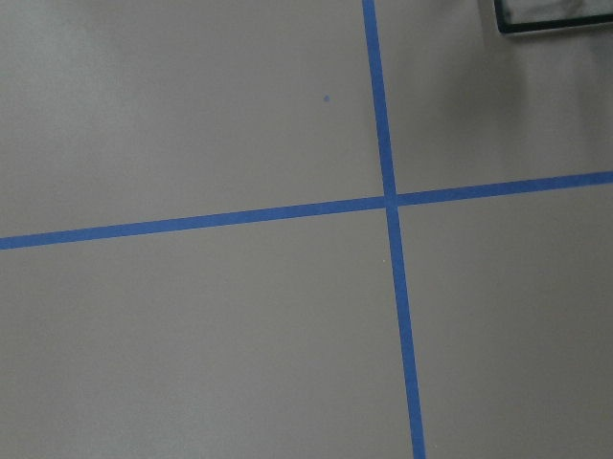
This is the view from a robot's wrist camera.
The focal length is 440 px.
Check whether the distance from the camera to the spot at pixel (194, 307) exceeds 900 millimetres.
No

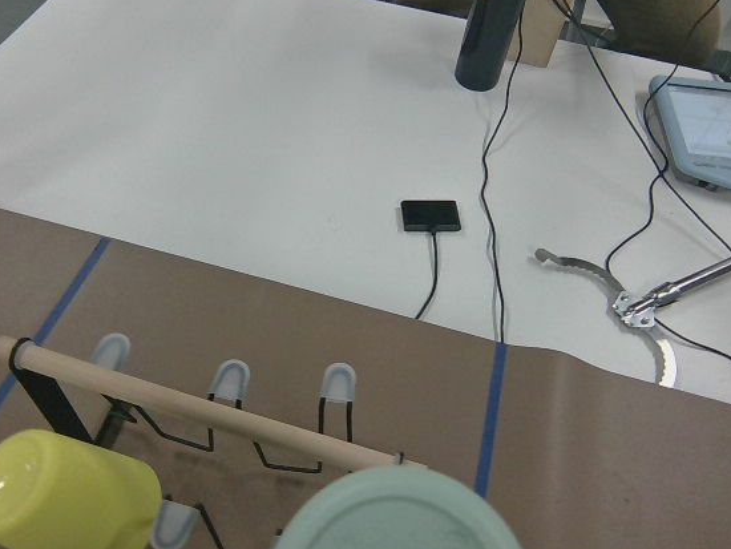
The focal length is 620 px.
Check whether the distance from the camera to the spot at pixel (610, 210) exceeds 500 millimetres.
Yes

